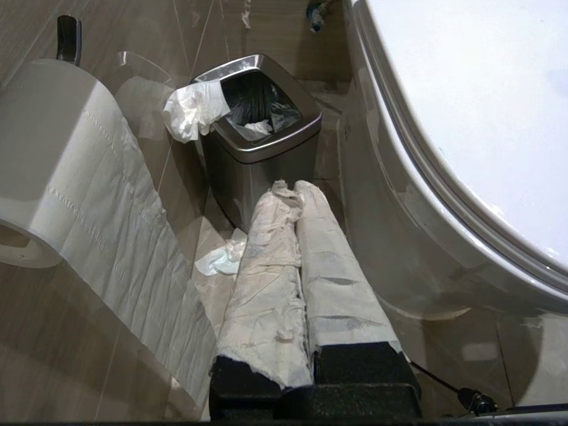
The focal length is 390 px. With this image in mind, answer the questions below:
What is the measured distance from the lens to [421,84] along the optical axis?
0.448 meters

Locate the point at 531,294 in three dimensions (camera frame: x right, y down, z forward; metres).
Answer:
(0.227, 0.075, 0.367)

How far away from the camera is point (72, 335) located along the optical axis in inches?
14.07

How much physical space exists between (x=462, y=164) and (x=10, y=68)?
0.395 metres

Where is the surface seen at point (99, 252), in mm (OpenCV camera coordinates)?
(-109, 24, 218)

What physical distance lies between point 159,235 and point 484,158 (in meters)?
0.322

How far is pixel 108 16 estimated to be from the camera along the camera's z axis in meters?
0.389

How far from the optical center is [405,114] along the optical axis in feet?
1.439

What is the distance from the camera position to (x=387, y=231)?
1.970 ft

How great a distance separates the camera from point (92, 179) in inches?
8.21

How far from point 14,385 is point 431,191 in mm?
417

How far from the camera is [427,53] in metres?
0.475

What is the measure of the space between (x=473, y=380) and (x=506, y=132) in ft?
1.609

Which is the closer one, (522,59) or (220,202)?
(522,59)

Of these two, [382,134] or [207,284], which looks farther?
[207,284]

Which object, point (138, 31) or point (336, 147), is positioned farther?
point (336, 147)

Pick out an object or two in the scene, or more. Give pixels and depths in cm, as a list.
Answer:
- large roll (23, 153): 17.5 cm

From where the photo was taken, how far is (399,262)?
2.056 feet
